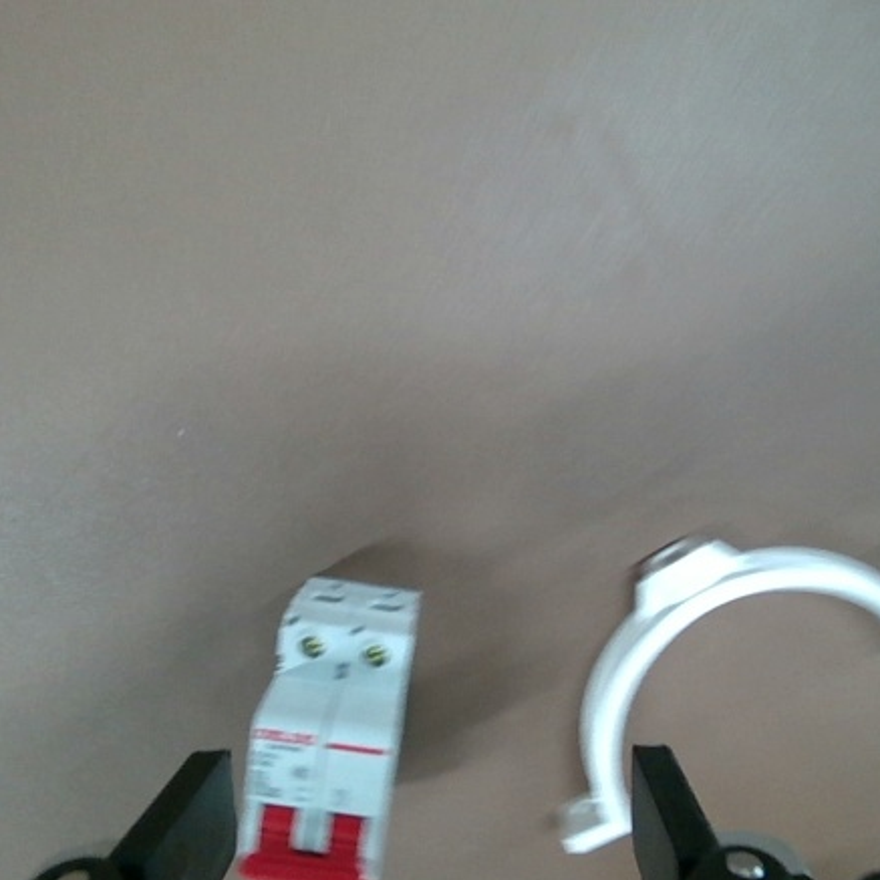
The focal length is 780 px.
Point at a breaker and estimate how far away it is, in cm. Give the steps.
Location: (329, 715)
Edges: (251, 724), (397, 746)
Apparent size = √((397 - 251)² + (746 - 724)²) = 148 px
Physical size ≈ 3.7 cm
Distance from the camera = focal length × physical size / apparent size = 780 × 3.7 / 148 = 19.5 cm
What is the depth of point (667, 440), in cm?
24.4
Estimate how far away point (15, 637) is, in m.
0.252
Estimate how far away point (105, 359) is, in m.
0.234
